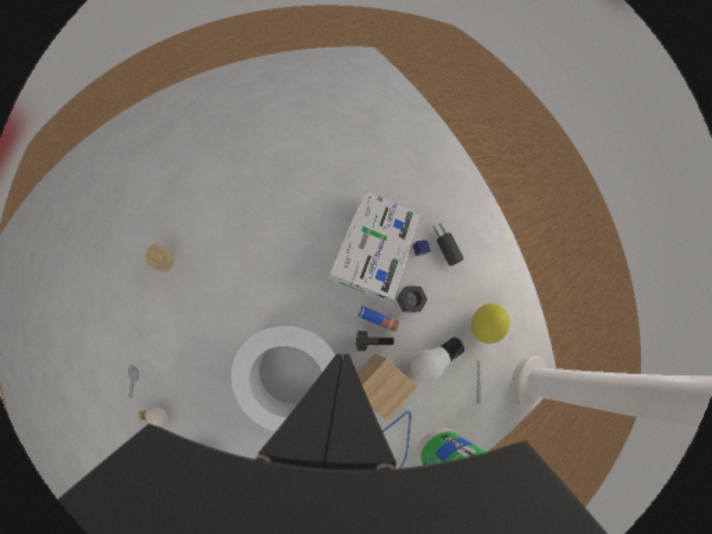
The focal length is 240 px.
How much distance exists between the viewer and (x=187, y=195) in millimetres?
277

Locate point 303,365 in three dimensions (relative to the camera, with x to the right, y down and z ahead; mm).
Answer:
(-61, 115, 256)

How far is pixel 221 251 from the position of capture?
269mm

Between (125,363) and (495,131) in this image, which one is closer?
(125,363)

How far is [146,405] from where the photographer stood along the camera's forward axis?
193 millimetres

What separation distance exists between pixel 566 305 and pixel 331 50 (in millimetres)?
2149

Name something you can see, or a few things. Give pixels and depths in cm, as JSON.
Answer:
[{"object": "nut", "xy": [416, 294], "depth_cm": 29.5}, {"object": "block", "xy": [384, 385], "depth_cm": 21.9}, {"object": "battery", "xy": [377, 319], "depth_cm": 27.1}, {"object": "cube", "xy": [422, 248], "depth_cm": 30.2}, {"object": "bolt", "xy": [366, 340], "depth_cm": 25.3}, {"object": "bulb", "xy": [434, 360], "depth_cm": 24.5}]

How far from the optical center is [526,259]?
1.326m

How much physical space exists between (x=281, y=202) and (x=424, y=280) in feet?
0.726

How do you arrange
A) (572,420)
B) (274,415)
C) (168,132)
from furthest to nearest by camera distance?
(572,420), (168,132), (274,415)

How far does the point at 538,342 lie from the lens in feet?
1.064

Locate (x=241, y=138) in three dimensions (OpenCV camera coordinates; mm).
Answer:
(-189, -212, 315)

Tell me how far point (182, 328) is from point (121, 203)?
0.261m

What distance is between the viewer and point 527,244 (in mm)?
1364

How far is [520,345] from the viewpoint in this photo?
315 mm

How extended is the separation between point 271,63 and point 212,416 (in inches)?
27.11

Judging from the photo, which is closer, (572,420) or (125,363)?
(125,363)

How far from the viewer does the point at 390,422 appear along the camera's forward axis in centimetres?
25.4
